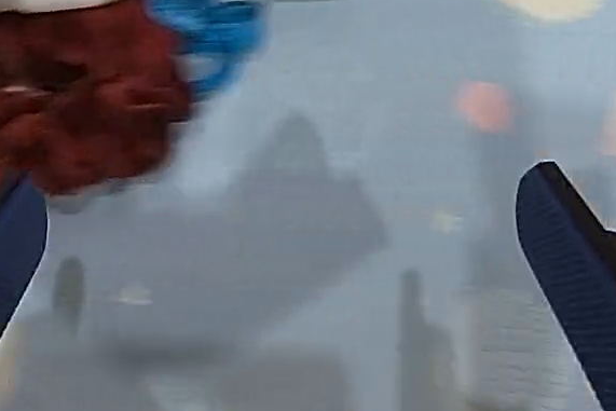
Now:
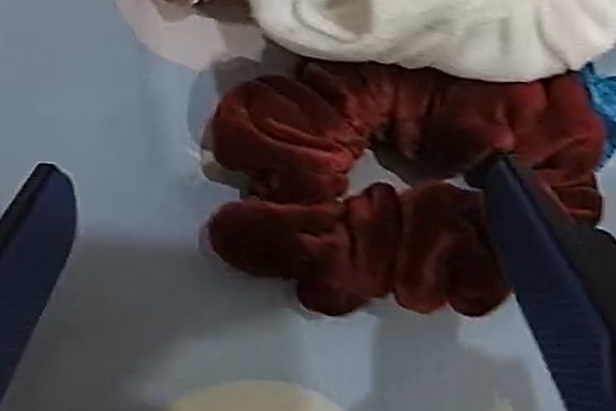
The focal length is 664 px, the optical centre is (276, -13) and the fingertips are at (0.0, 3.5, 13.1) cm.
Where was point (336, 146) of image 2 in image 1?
out of view
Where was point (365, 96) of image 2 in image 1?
out of view
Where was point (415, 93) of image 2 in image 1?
[10, 31]
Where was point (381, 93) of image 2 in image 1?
out of view
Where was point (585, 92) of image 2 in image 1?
[146, 9]
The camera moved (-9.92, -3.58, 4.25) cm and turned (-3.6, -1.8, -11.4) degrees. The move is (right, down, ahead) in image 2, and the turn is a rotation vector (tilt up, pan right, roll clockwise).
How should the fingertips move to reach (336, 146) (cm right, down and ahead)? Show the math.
In image 1: out of view, so can't triangulate
Depth by eye ~ 13.1 cm
Right of the camera = (x - centre x) * depth / focal length = (336 - 276) * 13.1 / 664 = 1.2 cm
Down from the camera = (y - centre y) * depth / focal length = (146 - (-13)) * 13.1 / 664 = 3.1 cm
Offset = (right, down, depth) - fingertips = (1.2, 3.1, 13.1) - (0.0, 3.5, 13.1) = (1.2, -0.4, 0.0) cm
Between the fingers? yes
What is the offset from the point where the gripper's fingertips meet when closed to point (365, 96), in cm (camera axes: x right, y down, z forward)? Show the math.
In image 1: out of view, so can't triangulate
Depth by eye ~ 13.7 cm
Right of the camera = (x - centre x) * depth / focal length = (365 - 276) * 13.7 / 664 = 1.8 cm
Down from the camera = (y - centre y) * depth / focal length = (96 - (-13)) * 13.7 / 664 = 2.2 cm
Offset = (right, down, depth) - fingertips = (1.8, 2.2, 13.7) - (0.0, 3.5, 13.1) = (1.8, -1.3, 0.6) cm
Between the fingers? maybe
